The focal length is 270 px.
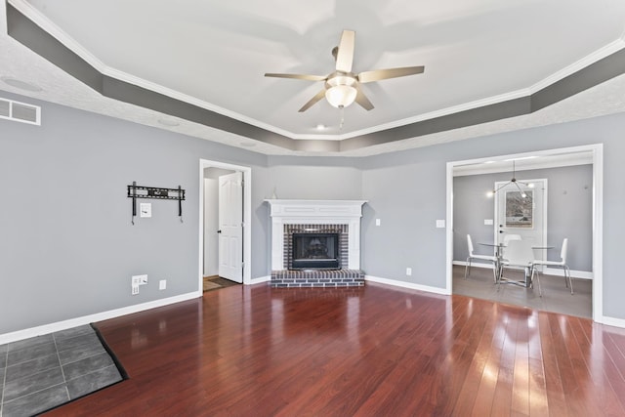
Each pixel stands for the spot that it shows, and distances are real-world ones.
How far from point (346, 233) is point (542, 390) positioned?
3615 millimetres

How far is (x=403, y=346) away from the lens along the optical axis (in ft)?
8.86

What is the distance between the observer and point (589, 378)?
217 cm

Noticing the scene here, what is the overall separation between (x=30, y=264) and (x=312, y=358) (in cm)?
306

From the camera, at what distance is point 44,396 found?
193 cm

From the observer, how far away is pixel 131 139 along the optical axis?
3.57m

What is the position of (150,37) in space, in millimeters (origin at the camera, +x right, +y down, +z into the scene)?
(-1354, -1432, 2285)

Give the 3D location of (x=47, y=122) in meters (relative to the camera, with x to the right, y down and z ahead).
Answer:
(-2.86, -0.93, 2.94)

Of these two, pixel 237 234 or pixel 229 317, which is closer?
pixel 229 317

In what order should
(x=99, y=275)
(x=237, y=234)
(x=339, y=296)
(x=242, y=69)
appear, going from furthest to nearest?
(x=237, y=234)
(x=339, y=296)
(x=99, y=275)
(x=242, y=69)

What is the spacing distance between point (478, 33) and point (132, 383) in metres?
3.88

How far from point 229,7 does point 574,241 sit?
24.8ft

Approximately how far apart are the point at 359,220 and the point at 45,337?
464 cm

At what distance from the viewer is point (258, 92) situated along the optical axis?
328 centimetres

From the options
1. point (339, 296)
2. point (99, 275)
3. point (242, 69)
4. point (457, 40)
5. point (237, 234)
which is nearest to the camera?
point (457, 40)

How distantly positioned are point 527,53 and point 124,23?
3.43 meters

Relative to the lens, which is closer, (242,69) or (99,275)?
(242,69)

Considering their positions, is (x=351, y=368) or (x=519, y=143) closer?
(x=351, y=368)

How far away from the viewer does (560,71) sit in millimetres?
2768

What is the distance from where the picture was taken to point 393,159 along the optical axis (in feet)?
16.7

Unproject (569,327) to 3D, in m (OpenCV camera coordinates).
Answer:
(2.98, 1.38, 3.16)

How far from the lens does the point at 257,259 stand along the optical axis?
16.8 feet

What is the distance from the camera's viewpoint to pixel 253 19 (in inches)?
81.3
